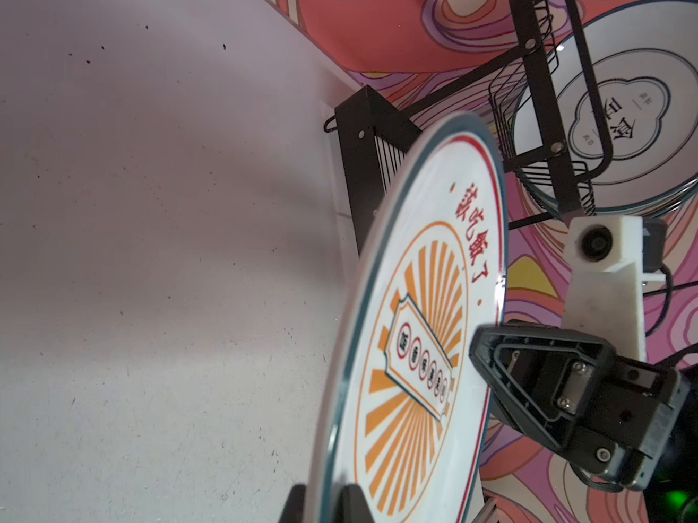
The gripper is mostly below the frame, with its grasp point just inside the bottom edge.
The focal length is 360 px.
Aiming the tool tip at the black dish rack at <523, 75> without moving forward requires 20.3cm to the right and 12.0cm up.
The camera is separated from the black dish rack at <523, 75> by 35.8cm.
The side offset from the fingertips to the plate at <406, 395> works out to 3.2cm to the right.
